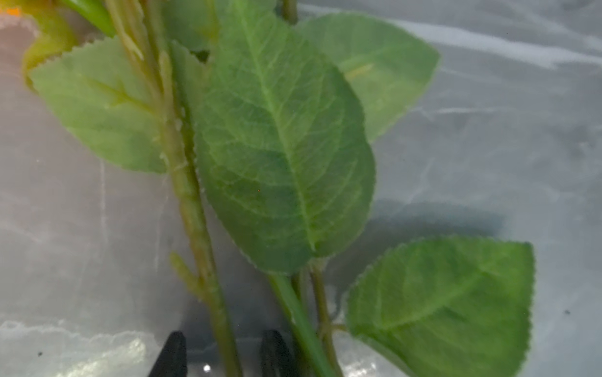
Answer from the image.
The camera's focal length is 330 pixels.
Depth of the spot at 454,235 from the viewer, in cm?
around 9.9 centimetres
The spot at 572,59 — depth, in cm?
around 11.1 centimetres
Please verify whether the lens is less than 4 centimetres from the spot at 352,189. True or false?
false
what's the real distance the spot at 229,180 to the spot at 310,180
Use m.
around 0.018 metres
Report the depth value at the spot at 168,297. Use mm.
around 95 millimetres
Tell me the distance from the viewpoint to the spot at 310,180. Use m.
around 0.078 metres
